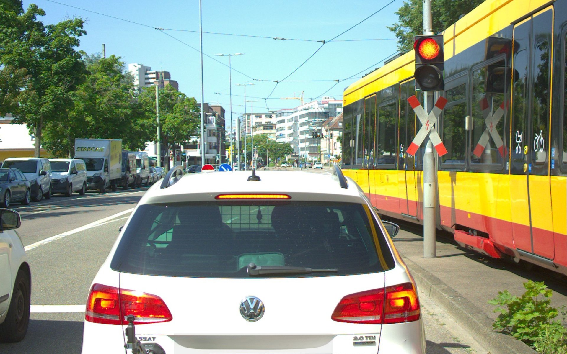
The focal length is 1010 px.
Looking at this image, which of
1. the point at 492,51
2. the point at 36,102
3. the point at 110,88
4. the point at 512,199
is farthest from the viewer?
the point at 110,88

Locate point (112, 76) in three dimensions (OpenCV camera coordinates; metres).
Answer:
(-12.09, -6.89, 72.15)

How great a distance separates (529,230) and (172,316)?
647 cm

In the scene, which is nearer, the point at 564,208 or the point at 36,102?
the point at 564,208

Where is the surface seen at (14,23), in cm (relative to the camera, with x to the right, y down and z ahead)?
(-871, -486, 3301)

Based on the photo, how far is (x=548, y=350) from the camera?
22.9ft

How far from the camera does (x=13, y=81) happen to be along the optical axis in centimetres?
4660

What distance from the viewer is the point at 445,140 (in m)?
13.5

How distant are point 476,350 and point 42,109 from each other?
164ft

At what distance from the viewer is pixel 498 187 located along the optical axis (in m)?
11.6

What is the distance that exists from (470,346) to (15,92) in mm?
41384

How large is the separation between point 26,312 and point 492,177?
232 inches

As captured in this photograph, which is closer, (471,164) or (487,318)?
(487,318)

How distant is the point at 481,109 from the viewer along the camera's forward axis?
13.2 meters

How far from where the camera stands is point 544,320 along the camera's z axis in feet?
25.1

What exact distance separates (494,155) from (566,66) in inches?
170

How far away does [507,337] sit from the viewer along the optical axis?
792cm

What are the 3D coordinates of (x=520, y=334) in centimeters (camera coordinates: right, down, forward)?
(182, 122, 770)

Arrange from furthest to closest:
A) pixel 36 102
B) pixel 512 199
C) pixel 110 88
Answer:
pixel 110 88 > pixel 36 102 > pixel 512 199

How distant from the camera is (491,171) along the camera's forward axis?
13671mm

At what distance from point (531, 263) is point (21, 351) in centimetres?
609

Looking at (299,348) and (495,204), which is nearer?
(299,348)

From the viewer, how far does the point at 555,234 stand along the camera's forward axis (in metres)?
9.42
